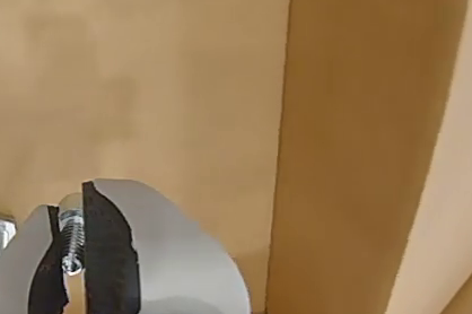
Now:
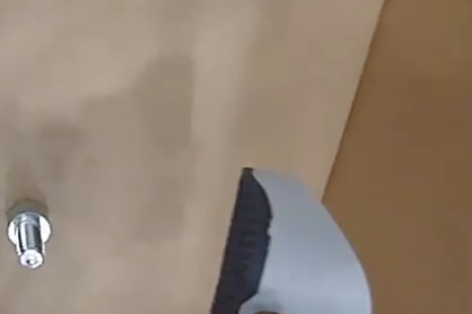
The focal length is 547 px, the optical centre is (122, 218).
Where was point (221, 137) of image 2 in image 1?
[170, 0]
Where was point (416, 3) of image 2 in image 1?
out of view
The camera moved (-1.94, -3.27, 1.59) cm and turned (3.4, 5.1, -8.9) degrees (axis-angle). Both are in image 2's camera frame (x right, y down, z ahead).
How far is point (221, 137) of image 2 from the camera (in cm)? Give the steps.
Match in image 1: (170, 0)
Lens distortion: small
Corrected for the turn = (170, 0) rotated by (-3.4, -5.1, 8.9) degrees = (151, 44)
Shift in y = 44 - 137 = -93 px
Pixels from centre = 44 - 218 = -174 px
Depth = (focal length * move down - pixels from centre * move ahead) / shift = (547 * (-3.27) - (-174) * 1.59) / (-93) = (-1788.69 - (-276.66)) / (-93) = -1512.03 / (-93) = 16.3 cm
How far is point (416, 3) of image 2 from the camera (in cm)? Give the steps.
Match in image 1: out of view, so can't triangulate
Depth ≈ 13.7 cm
